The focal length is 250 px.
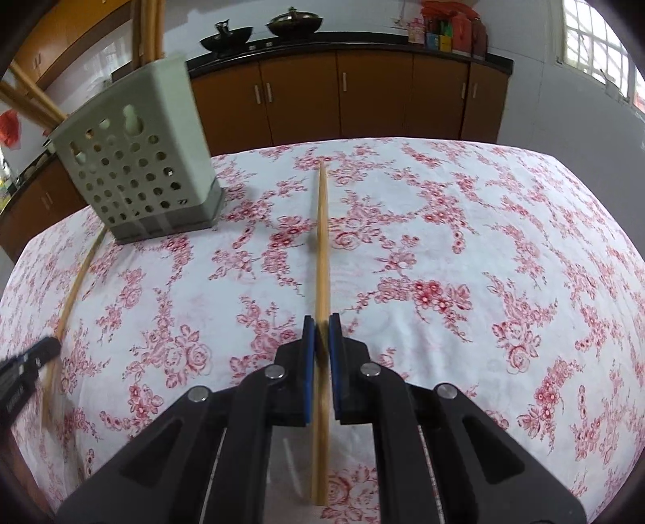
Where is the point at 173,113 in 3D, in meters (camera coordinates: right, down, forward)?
(-0.099, -0.100, 0.121)

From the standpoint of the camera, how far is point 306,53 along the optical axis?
0.863m

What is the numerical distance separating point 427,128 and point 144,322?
1.591 m

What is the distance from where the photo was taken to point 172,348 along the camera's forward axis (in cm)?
12.4

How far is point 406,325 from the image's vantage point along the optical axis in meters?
0.128

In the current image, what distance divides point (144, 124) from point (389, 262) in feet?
0.627

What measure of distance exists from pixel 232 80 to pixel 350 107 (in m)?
0.628

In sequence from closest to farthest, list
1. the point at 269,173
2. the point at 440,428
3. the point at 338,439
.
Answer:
the point at 440,428, the point at 338,439, the point at 269,173

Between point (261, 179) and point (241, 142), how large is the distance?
117.2 centimetres

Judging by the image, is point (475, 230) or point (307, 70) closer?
point (475, 230)

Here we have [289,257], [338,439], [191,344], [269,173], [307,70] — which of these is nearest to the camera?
[338,439]

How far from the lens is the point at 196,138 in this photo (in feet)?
0.524

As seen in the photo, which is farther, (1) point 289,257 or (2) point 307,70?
(2) point 307,70

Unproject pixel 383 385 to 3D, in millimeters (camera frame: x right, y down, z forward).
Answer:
(19, 38, 68)

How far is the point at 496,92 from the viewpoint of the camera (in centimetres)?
100.1

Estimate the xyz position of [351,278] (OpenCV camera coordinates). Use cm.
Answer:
(1.9, 1.0, 15.1)

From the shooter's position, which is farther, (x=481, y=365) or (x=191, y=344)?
(x=191, y=344)

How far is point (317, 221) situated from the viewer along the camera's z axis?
188mm

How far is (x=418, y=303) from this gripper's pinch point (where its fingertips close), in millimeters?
57

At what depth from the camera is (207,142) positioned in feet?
3.721

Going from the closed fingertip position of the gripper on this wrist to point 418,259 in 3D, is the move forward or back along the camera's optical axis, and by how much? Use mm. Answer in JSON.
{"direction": "forward", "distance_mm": 28}

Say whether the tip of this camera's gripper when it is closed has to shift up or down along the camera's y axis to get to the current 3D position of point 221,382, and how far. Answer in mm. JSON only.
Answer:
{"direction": "down", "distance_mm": 26}

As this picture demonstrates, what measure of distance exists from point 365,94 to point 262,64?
55.2 centimetres

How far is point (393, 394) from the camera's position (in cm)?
6.4

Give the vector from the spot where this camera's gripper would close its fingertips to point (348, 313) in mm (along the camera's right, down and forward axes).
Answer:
(14, -8, 7)

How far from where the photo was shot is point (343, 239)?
0.570 feet

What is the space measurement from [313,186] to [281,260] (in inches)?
3.51
